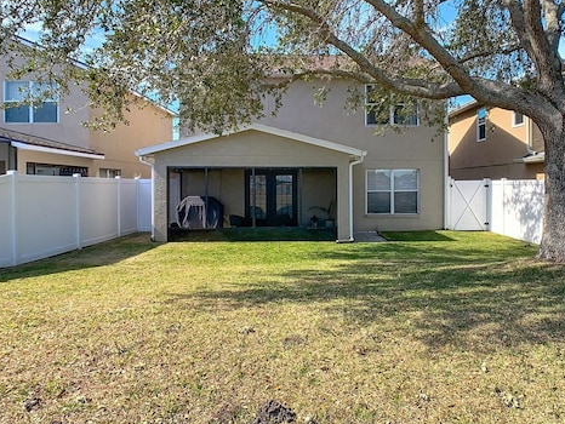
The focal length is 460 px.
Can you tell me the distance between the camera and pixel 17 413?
354 centimetres

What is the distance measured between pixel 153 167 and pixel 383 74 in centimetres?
816

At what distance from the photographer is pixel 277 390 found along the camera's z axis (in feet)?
12.3

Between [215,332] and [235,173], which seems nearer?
[215,332]

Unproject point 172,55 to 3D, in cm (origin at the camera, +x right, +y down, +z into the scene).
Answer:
(-155, -224, 659)

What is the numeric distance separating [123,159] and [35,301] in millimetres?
13856

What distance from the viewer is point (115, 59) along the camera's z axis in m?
7.14

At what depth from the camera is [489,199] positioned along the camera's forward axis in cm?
1578

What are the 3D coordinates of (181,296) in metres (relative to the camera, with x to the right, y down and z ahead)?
(-1.44, 1.20, 6.76)

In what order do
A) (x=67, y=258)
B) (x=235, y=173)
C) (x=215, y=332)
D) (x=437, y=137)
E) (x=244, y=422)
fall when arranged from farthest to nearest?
(x=235, y=173)
(x=437, y=137)
(x=67, y=258)
(x=215, y=332)
(x=244, y=422)

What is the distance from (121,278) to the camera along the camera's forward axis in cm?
836

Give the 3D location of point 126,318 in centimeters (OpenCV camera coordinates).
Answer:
(-184, 126, 567)

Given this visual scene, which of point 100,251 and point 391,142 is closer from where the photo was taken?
point 100,251

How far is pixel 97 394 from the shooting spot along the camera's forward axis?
149 inches

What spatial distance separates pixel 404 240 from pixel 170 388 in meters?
10.7

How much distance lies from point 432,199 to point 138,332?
41.9 feet

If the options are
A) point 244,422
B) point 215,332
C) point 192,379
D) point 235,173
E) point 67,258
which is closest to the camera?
point 244,422

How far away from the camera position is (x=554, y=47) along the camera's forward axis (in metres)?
8.03

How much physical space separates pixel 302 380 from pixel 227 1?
4.50 metres

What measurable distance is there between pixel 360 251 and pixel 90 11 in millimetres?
7823

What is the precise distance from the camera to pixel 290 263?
32.6 ft

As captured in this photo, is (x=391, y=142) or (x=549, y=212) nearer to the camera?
(x=549, y=212)

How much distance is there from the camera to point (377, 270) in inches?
343
